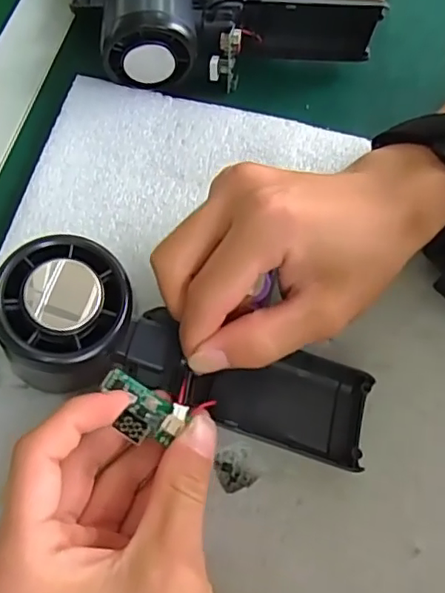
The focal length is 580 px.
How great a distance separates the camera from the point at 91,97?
32.3 cm

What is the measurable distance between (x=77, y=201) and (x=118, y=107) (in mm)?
67

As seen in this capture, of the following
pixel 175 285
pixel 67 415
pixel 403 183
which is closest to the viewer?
pixel 67 415

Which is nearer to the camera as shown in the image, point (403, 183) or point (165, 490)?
point (165, 490)

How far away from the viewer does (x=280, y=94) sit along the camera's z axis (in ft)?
1.171

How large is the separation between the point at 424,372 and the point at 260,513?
103 millimetres

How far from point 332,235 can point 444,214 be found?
0.235 feet

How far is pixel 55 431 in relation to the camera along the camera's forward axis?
0.662 ft

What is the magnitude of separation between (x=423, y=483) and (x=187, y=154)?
19.8 cm

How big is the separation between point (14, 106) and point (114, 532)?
0.791ft

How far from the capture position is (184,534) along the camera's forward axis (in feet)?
0.643

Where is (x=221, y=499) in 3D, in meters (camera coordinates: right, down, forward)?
(-0.003, 0.084, 0.259)

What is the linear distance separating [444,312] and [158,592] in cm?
19.5

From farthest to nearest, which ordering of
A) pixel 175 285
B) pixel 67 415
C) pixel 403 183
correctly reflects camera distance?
pixel 403 183 > pixel 175 285 > pixel 67 415

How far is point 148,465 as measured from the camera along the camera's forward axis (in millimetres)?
233

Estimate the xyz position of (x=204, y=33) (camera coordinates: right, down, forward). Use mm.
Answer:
(-11, -155, 323)

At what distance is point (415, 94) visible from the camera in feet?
1.231

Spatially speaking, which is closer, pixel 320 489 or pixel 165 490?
pixel 165 490

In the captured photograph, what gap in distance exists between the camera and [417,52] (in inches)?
15.21

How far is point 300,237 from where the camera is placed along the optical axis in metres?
0.213

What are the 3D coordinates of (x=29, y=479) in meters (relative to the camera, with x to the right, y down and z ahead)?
(-0.064, 0.059, 0.192)

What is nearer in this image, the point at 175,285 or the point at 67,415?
the point at 67,415

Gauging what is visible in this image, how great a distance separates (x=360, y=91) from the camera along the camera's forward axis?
369 mm
